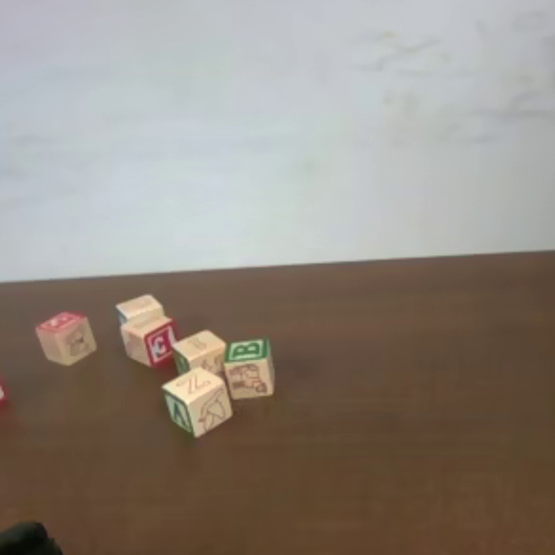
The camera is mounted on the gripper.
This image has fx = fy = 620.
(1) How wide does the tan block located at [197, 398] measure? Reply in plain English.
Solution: To fit around the tan block located at [197, 398], the fingers should spread 0.043 m.
